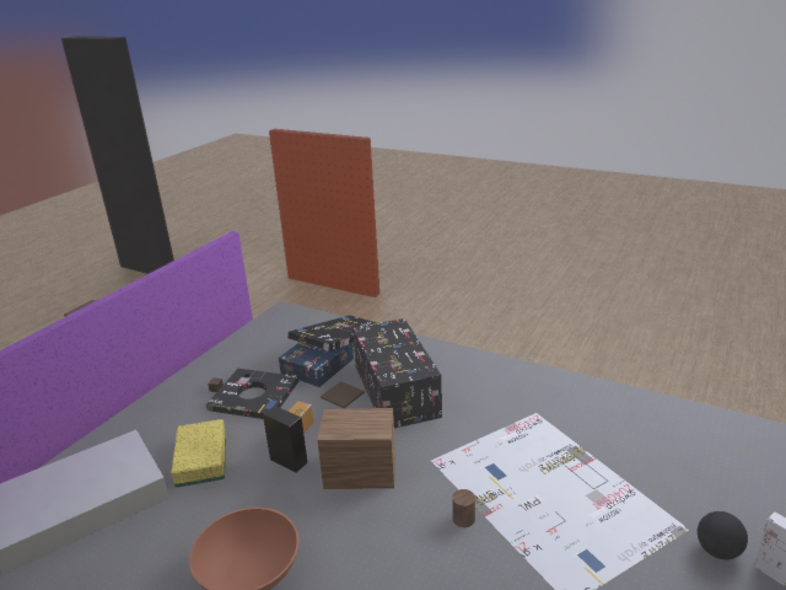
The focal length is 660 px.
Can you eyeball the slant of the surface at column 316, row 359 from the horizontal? 0°
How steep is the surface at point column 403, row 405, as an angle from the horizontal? 90°
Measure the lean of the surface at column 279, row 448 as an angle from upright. 0°
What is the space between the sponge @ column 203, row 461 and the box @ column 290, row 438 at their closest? 3 inches
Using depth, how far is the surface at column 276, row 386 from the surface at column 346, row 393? 5 inches
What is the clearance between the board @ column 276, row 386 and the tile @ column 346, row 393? 2 inches
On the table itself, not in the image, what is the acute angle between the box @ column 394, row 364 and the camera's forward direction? 15°
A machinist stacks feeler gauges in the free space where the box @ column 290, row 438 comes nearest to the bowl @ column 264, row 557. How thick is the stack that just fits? 4 inches
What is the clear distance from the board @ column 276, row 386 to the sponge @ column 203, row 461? 2 inches
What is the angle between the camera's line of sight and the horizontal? 27°
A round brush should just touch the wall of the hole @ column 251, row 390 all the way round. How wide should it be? 2 inches
